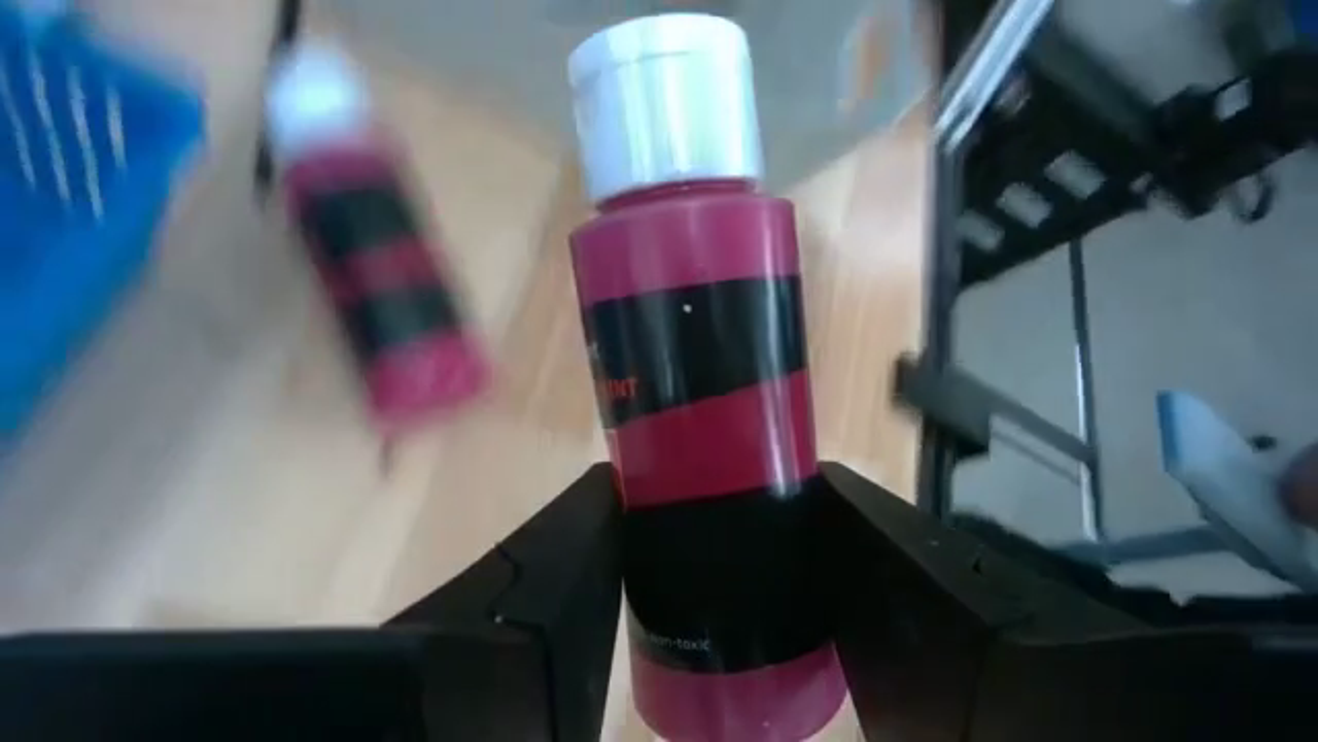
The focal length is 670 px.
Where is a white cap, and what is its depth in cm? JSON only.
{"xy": [662, 69], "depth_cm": 8.6}
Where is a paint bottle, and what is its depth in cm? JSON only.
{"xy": [684, 250], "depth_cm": 8.4}
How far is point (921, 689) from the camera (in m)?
0.070
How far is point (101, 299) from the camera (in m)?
0.136
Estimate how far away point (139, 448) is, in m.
0.158
